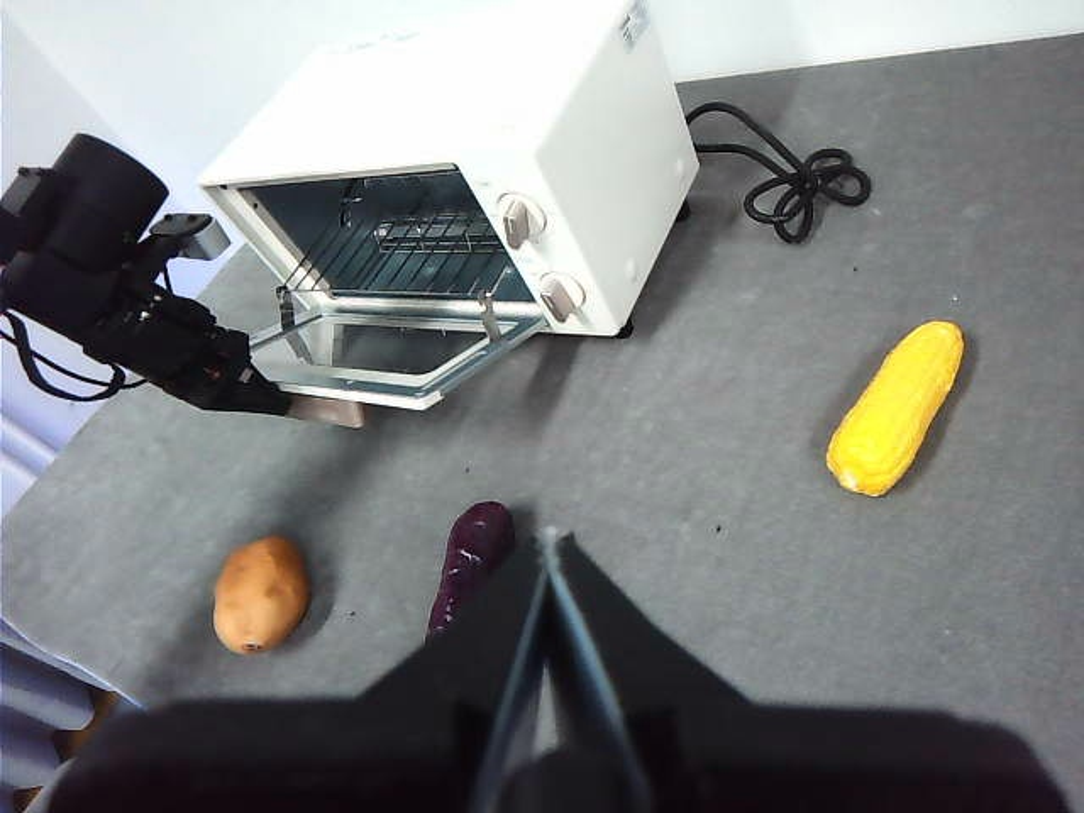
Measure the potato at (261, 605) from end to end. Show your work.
True span: about 8.2 cm
Endpoints: (261, 539), (261, 651)
Span in pixels = 651 - 539 = 112 px
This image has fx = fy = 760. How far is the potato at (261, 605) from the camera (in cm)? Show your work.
Depth = focal length * true span / span in pixels = 760 * 8.2 / 112 = 55.6 cm
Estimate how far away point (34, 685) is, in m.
1.57
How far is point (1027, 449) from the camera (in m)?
0.45
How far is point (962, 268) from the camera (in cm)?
54.3
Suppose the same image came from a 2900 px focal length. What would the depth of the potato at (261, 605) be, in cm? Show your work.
Depth = focal length * true span / span in pixels = 2900 * 8.2 / 112 = 212.3 cm
